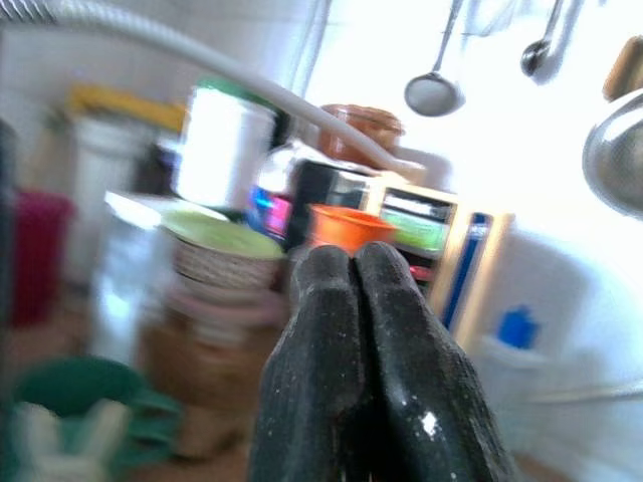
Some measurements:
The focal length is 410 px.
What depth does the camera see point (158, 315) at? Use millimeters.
391 millimeters.

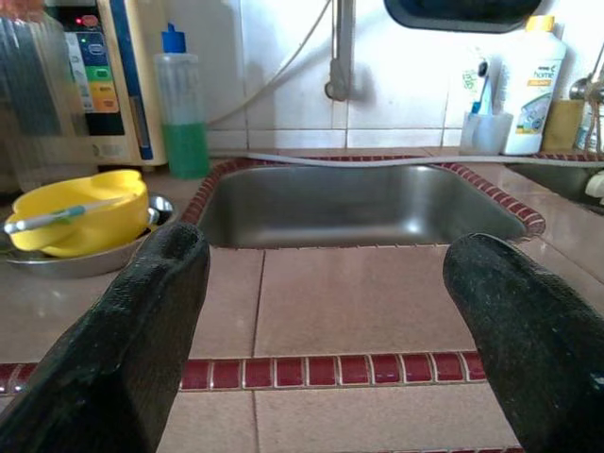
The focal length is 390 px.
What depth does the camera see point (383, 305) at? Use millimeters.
290 millimeters.

